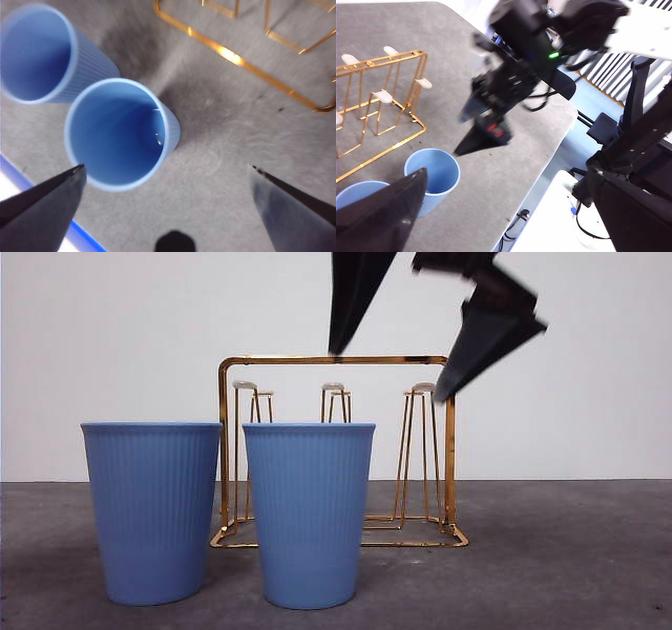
How far from the camera would you say the cups at column 433, row 176 is?
A) 64 cm
B) 43 cm
C) 19 cm
D) 28 cm
B
what is distance between the cups at column 433, row 176 and pixel column 459, row 11
A) 108 cm
B) 221 cm
A
how much deeper in the frame is pixel column 462, row 66 than pixel column 504, row 70
A) 89 cm
B) 48 cm
B
What's the length of the vector from pixel column 462, row 66 to pixel column 515, row 26?
A) 55 cm
B) 28 cm
A
